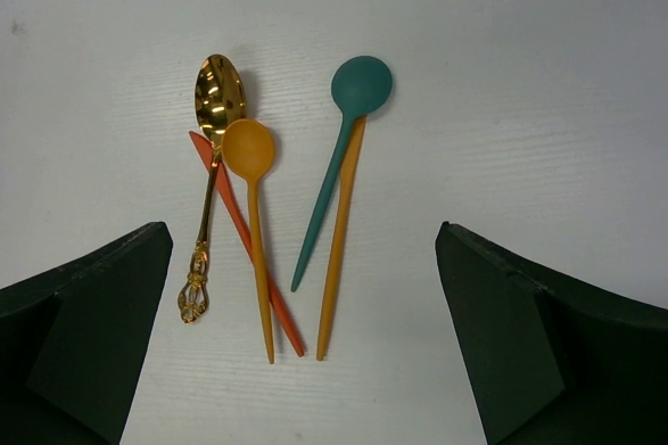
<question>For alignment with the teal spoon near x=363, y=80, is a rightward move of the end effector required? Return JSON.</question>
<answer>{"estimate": true}</answer>
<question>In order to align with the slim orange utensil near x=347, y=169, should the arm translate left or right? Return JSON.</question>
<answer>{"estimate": "right"}</answer>
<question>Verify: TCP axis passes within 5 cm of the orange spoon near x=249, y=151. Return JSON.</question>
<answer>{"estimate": false}</answer>
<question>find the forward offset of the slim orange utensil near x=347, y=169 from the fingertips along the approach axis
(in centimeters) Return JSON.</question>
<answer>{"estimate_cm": 12.5}</answer>
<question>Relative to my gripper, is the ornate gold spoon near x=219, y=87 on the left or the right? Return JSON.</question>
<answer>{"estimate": "left"}</answer>
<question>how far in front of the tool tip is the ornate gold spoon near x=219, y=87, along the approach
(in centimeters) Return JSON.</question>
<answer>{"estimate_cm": 17.0}</answer>
